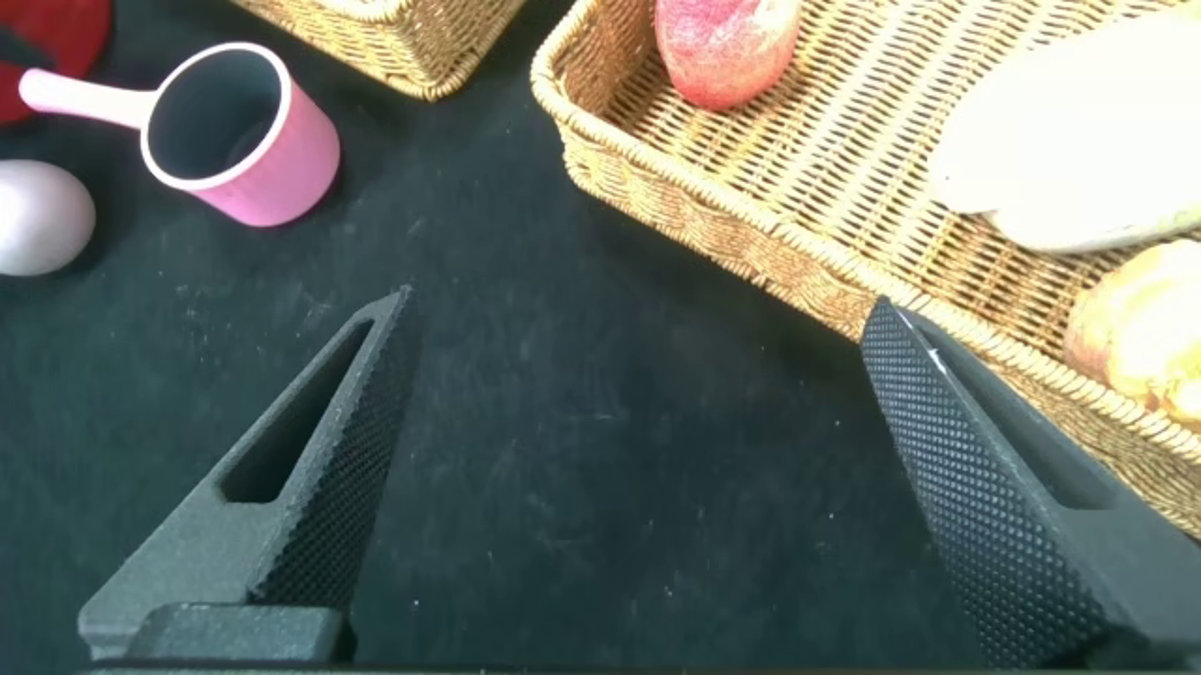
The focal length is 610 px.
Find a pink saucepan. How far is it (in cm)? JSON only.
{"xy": [239, 137], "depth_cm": 37.3}
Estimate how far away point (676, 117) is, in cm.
32.1
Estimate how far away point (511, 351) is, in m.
0.308
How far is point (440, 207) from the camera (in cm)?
33.9
